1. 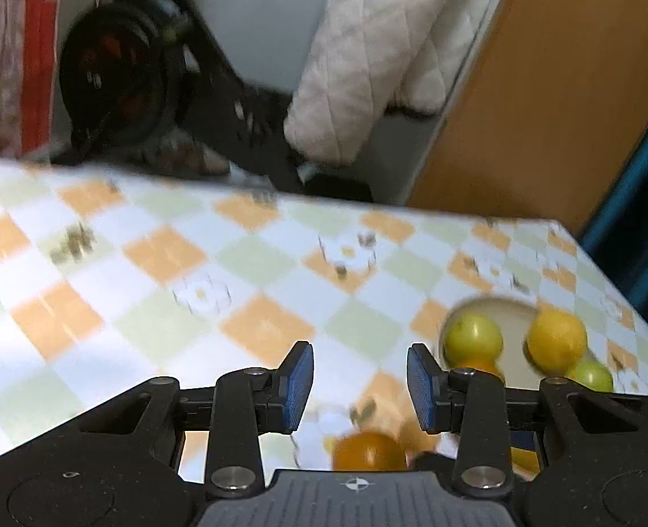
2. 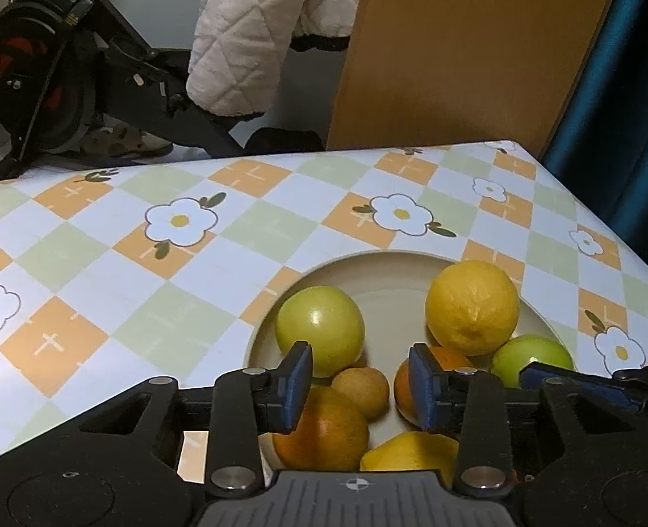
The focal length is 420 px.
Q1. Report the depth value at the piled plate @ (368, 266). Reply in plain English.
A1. It's roughly 270 mm from the lens.

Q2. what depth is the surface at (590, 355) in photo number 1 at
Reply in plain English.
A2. I'd say 342 mm.

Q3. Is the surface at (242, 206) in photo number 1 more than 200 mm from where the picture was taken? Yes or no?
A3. yes

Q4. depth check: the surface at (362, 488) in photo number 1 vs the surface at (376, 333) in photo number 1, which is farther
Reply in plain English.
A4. Looks like the surface at (376, 333) in photo number 1.

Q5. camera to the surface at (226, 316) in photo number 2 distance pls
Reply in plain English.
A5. It's 254 mm away.

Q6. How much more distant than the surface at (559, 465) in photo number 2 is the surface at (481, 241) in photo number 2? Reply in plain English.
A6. About 290 mm.

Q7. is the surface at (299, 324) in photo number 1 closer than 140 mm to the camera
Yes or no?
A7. no

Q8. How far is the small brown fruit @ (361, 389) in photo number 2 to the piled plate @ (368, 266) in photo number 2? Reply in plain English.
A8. It comes to 94 mm.

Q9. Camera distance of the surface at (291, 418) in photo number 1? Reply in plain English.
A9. The camera is 104 mm from the surface at (291, 418) in photo number 1.

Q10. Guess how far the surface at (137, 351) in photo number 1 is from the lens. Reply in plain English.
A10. I'd say 258 mm.

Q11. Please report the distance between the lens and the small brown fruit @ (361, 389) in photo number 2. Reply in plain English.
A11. Its depth is about 198 mm.

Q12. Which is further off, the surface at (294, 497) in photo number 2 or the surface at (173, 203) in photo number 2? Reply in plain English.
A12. I think the surface at (173, 203) in photo number 2.

